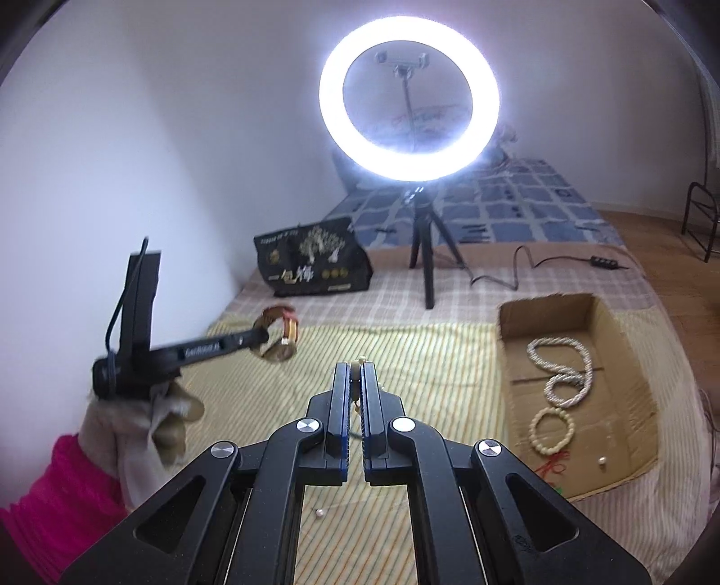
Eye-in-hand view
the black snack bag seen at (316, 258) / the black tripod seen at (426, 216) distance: 23.5 cm
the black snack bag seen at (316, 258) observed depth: 55.3 cm
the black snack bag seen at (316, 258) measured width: 14.6 cm
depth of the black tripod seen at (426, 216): 44.0 cm
